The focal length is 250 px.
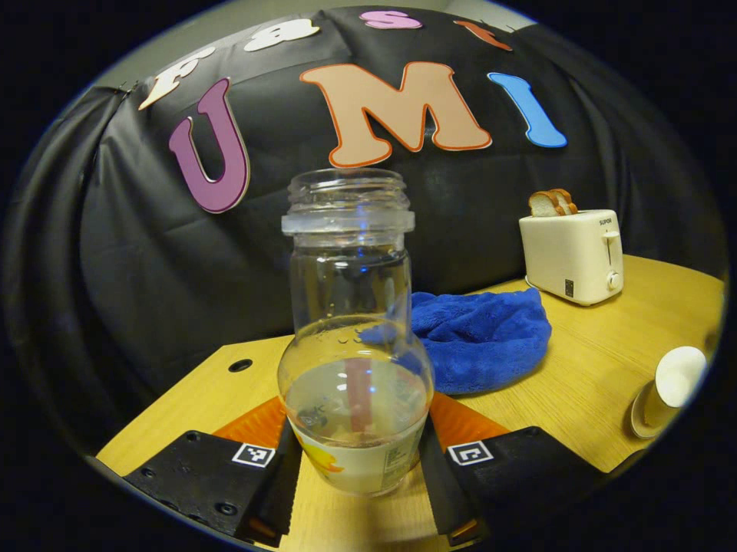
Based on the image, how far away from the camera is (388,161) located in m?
0.41

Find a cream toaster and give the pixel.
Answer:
(571, 257)

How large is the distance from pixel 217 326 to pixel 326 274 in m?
0.55

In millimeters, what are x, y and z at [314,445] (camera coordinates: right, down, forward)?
(-21, 78, 75)

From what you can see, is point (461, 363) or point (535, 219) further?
point (535, 219)

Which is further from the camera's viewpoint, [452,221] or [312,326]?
[452,221]

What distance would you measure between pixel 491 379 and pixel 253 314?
1.556 feet

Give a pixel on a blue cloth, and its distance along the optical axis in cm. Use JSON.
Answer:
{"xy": [483, 337], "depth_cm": 24.3}

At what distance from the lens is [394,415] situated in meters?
0.07

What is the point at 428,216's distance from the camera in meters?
0.45

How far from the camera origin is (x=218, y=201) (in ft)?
1.33

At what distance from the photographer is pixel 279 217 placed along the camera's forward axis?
433 millimetres

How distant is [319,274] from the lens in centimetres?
7.7

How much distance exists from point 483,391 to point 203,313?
56.4 centimetres

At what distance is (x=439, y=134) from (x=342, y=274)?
48.0 cm

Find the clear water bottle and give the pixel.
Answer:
[351, 307]

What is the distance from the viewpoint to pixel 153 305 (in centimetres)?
42.7

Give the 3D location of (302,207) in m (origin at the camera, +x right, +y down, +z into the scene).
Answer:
(-0.021, -0.025, 0.075)

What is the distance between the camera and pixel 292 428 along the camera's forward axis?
0.09 metres

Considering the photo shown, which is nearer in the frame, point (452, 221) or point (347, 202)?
point (347, 202)
